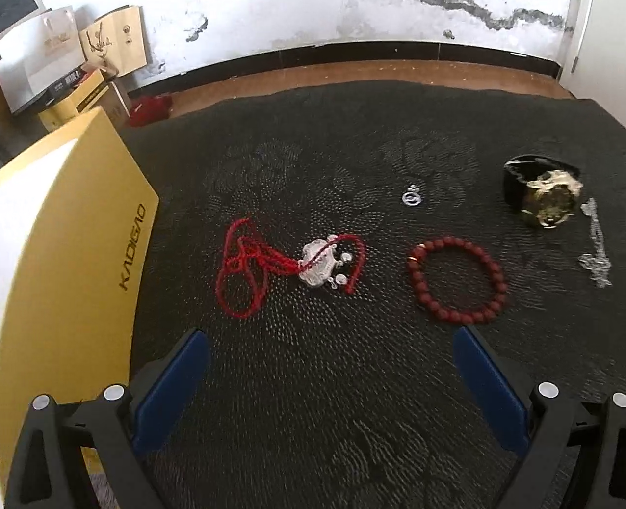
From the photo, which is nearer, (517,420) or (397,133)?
(517,420)

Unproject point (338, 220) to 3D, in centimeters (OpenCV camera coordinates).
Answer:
(1.8, -2.4, 21.0)

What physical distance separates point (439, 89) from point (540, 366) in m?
0.306

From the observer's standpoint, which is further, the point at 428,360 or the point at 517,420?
the point at 428,360

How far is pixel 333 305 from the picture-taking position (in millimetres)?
178

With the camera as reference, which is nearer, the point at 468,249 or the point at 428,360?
the point at 428,360

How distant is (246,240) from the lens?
0.689ft

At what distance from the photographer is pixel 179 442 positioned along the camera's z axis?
14.2 cm

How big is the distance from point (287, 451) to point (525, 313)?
164 millimetres

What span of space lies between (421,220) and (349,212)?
0.170 feet

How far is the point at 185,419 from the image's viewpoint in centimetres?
14.9

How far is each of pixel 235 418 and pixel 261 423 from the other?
0.052ft

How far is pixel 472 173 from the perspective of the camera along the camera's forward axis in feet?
0.717

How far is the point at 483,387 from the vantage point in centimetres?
7.9

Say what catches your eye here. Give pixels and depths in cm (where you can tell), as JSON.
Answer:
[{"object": "round beaded bracelet", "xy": [456, 280]}, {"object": "embossed black cloth", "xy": [326, 415], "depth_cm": 14.5}]

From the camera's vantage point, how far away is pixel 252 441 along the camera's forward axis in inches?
5.55

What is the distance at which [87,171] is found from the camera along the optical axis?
5.88 inches

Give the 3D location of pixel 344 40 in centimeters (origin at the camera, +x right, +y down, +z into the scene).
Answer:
(13.7, -100.2, 114.7)
